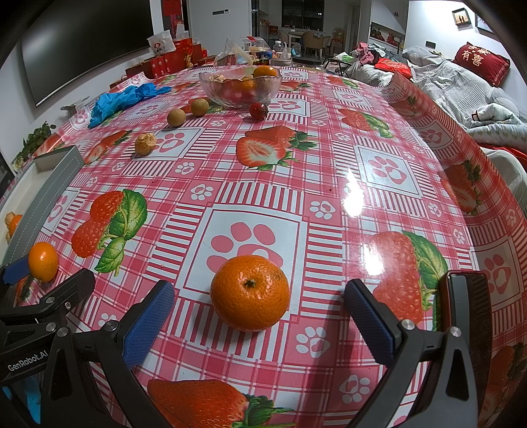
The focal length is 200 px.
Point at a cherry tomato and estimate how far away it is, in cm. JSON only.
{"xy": [259, 110], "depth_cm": 22.3}
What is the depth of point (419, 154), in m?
0.206
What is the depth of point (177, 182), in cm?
16.9
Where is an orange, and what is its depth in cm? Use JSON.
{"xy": [249, 288], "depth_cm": 8.3}
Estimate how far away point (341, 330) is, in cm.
9.8
